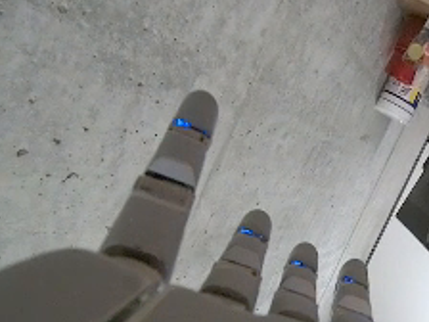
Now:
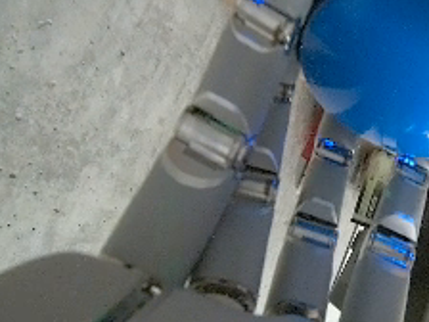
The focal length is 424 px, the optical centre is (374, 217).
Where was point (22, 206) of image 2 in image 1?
[147, 113]
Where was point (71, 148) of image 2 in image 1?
[187, 59]
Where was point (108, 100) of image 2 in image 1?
[219, 10]
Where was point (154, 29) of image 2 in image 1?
out of view
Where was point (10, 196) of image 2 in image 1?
[138, 104]
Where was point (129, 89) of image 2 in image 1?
out of view
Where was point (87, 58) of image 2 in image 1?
out of view
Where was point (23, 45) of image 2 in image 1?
out of view
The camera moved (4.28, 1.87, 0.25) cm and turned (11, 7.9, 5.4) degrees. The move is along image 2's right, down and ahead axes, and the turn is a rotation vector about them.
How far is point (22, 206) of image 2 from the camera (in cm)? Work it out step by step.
Match in image 1: (147, 113)
Lens distortion: small, but non-square pixels can throw off triangulation
Depth by eye: about 42.8 cm
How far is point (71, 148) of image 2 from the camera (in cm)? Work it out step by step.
Match in image 1: (187, 59)
Lens distortion: small, but non-square pixels can throw off triangulation
Depth by eye: about 46.0 cm
